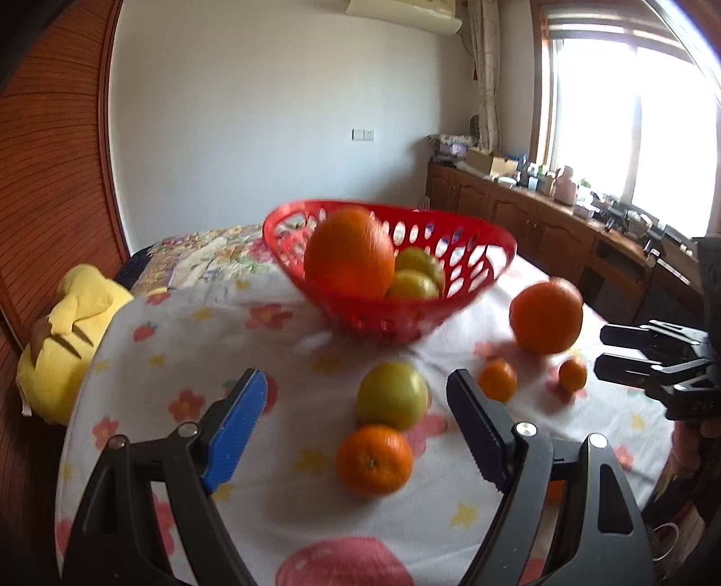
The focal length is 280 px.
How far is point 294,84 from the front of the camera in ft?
4.75

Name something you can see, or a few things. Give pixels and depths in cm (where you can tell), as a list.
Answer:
- green apple (392, 396): 16.5 cm
- wooden cabinet (541, 226): 121.4 cm
- yellow plush toy (68, 334)
- red perforated basket (478, 257)

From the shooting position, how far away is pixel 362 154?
1.91 metres

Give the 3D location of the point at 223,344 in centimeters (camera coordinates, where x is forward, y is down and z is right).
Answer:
(25.3, 4.6, -13.6)

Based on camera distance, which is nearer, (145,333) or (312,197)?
(145,333)

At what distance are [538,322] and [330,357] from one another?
0.20 meters

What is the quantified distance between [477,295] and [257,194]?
1984mm

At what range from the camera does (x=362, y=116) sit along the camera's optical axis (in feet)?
5.67

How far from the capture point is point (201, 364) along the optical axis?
0.23 meters

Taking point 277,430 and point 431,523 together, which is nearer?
point 431,523

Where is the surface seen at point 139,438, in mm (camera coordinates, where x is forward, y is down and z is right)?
(150, 114, -179)

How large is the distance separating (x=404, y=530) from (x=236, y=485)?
112 millimetres

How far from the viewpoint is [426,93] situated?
5.670 feet

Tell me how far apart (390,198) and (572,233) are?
1489 mm

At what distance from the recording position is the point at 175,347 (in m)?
0.24

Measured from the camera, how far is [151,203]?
153.7 centimetres

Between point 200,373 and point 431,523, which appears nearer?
point 431,523

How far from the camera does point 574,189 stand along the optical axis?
1.15 metres
